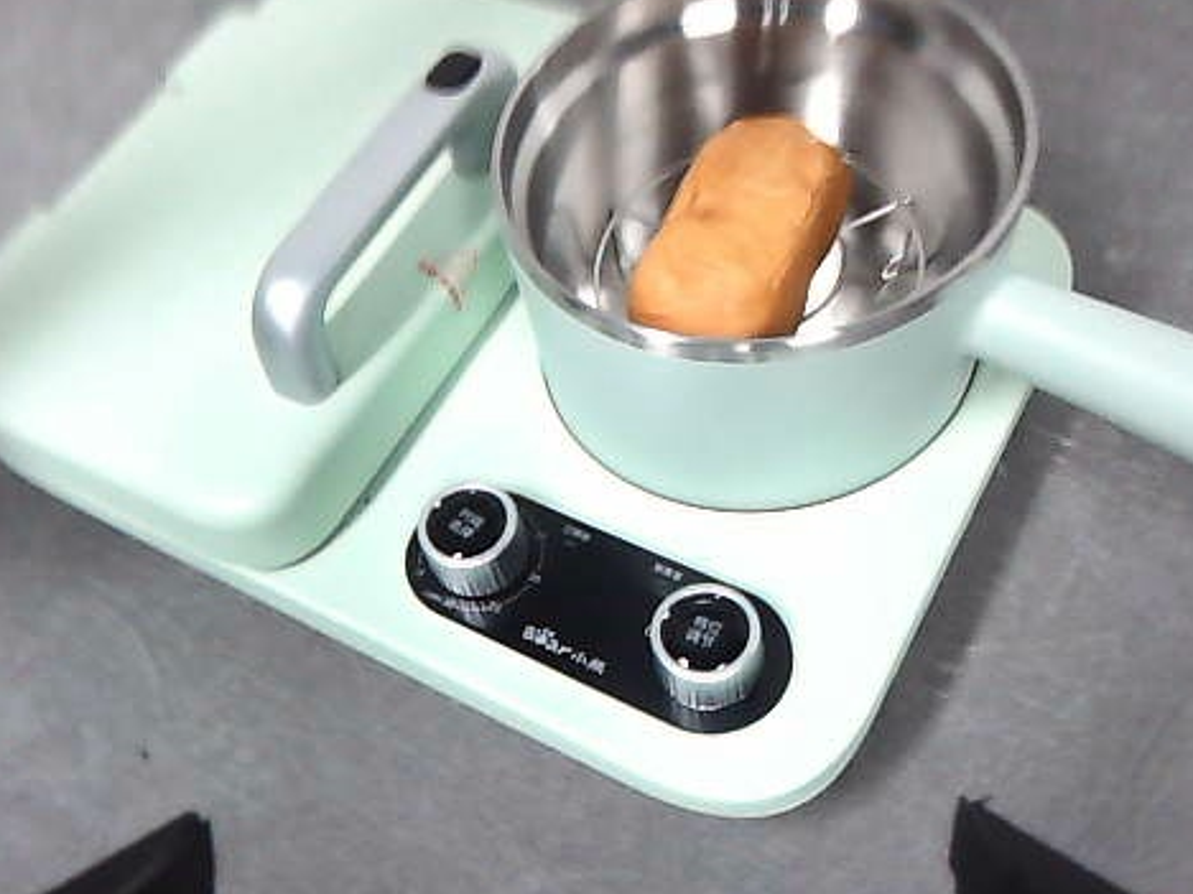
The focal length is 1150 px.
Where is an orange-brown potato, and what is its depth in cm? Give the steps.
Pixel: (740, 222)
Edge pixels: (675, 196), (815, 274)
Span in pixels = √((815 - 675)² + (274 - 196)²) = 160 px
True span ≈ 4.6 cm
Distance = focal length × true span / span in pixels = 1150 × 4.6 / 160 = 33.1 cm
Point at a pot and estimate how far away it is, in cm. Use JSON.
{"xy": [768, 421], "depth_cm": 33.6}
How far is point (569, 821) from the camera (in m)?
0.395
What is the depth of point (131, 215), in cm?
43.6
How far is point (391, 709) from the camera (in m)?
0.423
